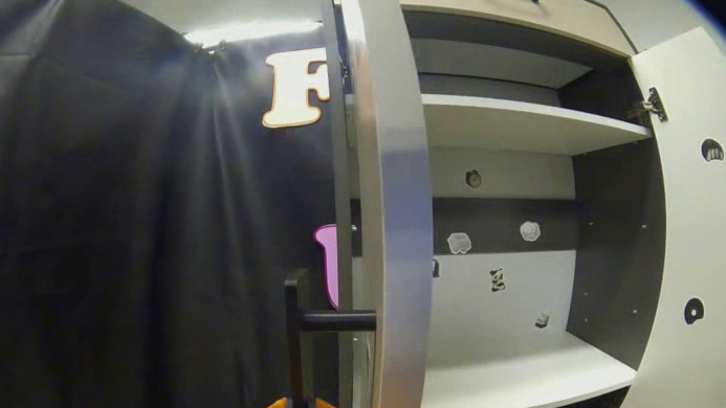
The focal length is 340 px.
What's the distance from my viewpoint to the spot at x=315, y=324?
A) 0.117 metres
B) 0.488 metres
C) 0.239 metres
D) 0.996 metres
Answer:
A
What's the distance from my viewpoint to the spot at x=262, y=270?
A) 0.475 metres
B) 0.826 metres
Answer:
B
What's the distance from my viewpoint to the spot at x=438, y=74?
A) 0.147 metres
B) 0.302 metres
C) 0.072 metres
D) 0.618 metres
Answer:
D
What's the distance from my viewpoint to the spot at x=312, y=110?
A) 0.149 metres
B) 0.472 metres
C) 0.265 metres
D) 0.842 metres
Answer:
D
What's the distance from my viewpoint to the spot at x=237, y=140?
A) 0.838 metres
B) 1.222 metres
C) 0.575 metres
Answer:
A
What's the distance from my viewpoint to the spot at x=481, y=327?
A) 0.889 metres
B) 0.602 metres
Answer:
B
